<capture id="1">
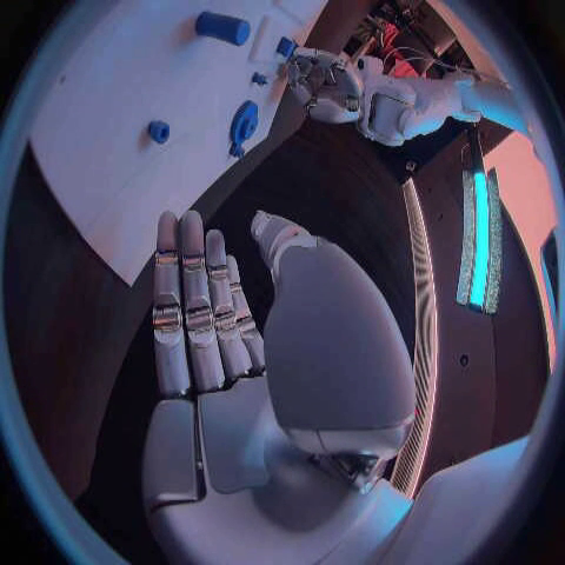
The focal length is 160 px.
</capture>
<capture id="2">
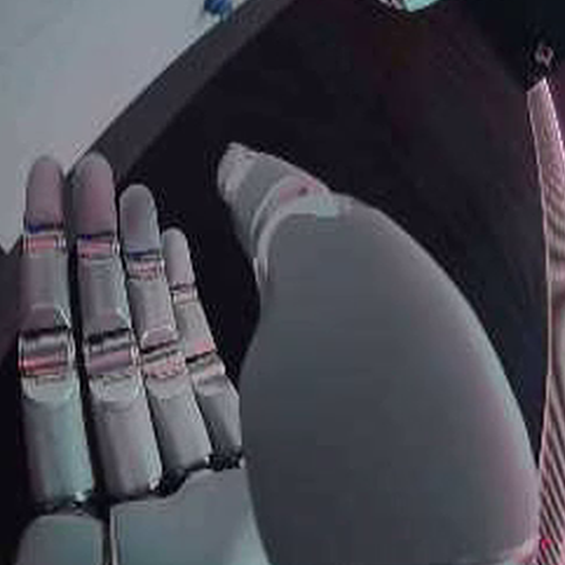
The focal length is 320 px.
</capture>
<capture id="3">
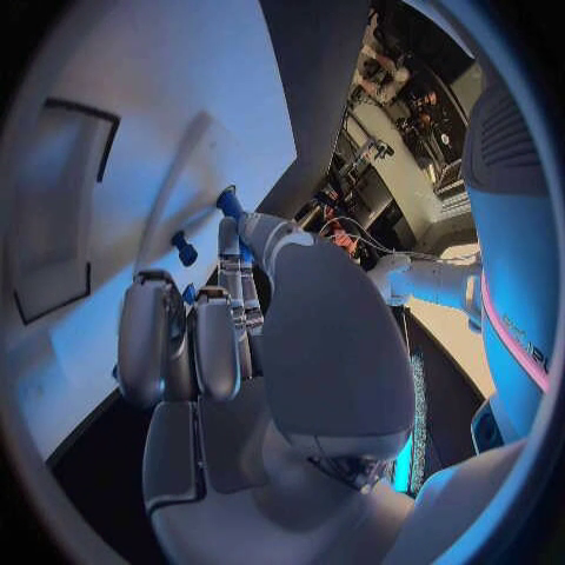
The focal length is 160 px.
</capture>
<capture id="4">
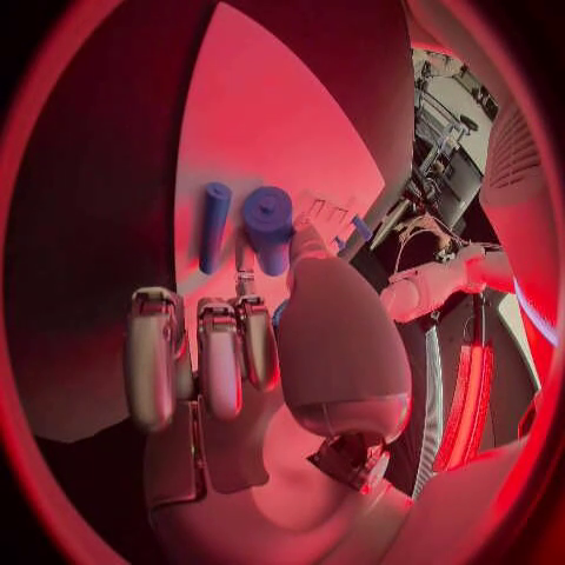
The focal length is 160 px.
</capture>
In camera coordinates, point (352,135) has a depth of 12 centimeters.
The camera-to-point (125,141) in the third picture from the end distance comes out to 27 centimeters.
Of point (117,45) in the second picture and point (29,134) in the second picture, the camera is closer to point (29,134) in the second picture.
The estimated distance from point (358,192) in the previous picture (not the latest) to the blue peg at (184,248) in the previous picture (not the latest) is 148 centimeters.
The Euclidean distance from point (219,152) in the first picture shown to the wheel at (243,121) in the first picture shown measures 5 centimeters.
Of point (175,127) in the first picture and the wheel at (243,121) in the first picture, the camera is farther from the wheel at (243,121) in the first picture.
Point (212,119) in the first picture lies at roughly 14 centimeters from the camera.
